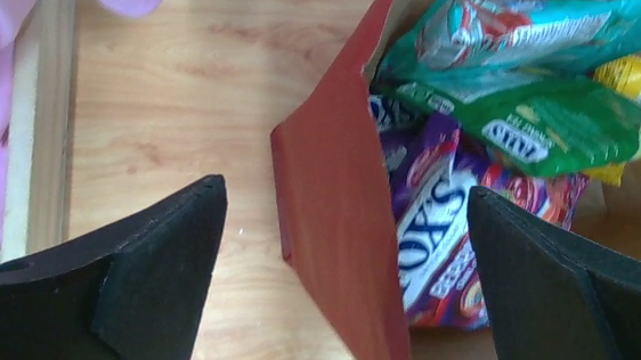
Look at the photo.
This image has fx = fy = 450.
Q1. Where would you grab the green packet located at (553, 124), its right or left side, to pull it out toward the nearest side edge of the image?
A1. right

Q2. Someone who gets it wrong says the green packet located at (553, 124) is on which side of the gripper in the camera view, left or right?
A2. left

